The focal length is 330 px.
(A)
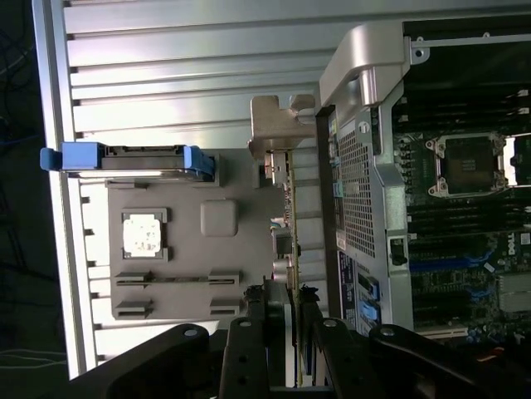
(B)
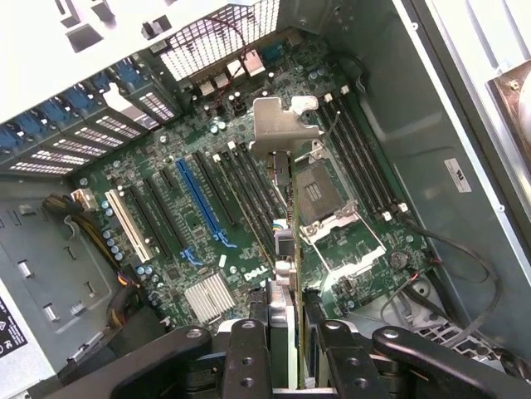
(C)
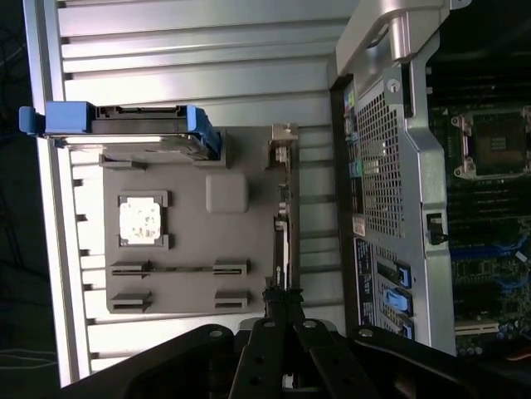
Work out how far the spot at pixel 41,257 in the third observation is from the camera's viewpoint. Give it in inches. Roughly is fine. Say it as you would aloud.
Forty-six inches.
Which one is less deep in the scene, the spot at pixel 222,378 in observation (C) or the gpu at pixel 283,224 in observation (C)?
The spot at pixel 222,378 in observation (C).
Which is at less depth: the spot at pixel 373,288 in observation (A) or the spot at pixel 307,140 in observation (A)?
The spot at pixel 373,288 in observation (A).
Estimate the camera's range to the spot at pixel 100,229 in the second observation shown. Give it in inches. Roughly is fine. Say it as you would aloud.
Fourteen inches.
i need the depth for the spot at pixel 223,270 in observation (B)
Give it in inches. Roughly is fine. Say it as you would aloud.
Fourteen inches.
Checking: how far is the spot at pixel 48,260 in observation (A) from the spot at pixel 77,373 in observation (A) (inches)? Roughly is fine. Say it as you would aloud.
Thirty-eight inches.
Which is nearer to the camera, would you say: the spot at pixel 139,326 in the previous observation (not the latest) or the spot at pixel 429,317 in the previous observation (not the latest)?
The spot at pixel 139,326 in the previous observation (not the latest).
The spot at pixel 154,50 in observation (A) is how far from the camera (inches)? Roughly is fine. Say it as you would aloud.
Sixteen inches.
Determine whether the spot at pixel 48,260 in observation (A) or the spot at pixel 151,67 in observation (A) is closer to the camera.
The spot at pixel 151,67 in observation (A).
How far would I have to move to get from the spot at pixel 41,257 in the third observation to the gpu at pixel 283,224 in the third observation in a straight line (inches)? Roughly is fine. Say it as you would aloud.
Forty-eight inches.
